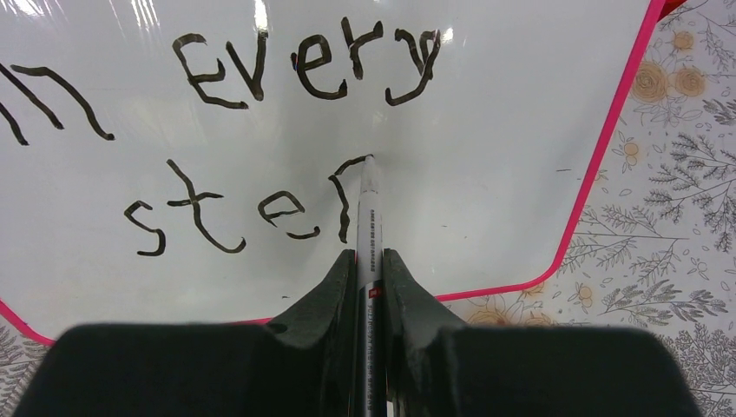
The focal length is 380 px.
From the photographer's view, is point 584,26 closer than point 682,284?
Yes

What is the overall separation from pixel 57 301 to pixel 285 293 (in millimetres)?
131

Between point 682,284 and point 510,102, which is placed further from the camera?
point 682,284

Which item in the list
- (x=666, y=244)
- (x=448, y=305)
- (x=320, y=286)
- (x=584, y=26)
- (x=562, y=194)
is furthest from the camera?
(x=666, y=244)

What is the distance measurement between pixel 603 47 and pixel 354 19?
0.366 feet

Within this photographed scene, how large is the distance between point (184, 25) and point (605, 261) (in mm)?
328

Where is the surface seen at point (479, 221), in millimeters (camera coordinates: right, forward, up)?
(64, 223, -5)

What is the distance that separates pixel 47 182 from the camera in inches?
6.71

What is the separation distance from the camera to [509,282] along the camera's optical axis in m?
0.265

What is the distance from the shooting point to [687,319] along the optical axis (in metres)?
0.303

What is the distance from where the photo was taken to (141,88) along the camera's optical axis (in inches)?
5.91

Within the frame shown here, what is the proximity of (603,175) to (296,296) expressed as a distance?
268 millimetres

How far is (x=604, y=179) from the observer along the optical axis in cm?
31.3

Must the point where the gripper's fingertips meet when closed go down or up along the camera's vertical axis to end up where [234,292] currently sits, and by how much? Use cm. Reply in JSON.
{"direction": "down", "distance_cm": 3.1}

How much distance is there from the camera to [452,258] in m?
0.241

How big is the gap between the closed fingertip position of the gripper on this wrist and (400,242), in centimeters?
7.8

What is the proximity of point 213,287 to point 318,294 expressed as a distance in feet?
0.513

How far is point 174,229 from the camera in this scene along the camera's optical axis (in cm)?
19.7

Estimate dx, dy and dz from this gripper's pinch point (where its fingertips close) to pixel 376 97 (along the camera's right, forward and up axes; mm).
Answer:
(3, 17, 69)

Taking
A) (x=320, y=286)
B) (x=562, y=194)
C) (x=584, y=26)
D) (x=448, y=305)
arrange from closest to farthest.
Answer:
(x=320, y=286), (x=584, y=26), (x=562, y=194), (x=448, y=305)

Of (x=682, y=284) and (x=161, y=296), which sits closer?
(x=161, y=296)

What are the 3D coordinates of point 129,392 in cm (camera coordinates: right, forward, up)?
(-2.0, 3.0, -1.5)

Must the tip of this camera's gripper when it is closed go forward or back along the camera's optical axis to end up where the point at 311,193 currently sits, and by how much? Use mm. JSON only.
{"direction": "forward", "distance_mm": 45}

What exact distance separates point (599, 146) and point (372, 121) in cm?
12.5

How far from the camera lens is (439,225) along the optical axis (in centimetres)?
22.1

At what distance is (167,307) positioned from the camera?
232mm

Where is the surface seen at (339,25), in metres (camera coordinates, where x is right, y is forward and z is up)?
(-0.012, 0.145, 0.073)
